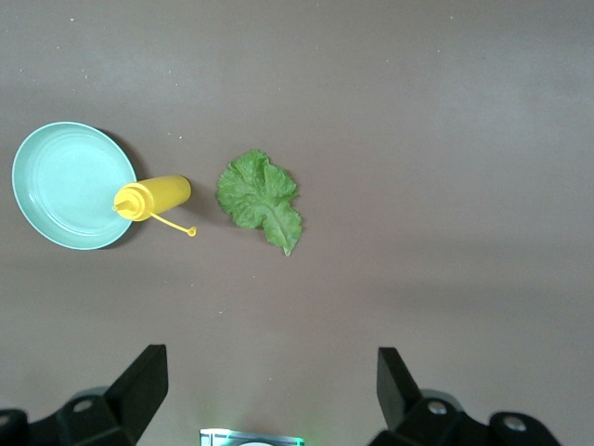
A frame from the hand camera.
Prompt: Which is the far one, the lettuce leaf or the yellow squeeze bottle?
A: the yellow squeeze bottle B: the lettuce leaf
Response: B

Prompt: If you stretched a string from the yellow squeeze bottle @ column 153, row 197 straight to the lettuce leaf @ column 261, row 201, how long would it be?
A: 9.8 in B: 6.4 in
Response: B

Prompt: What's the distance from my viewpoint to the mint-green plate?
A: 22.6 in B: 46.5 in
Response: A

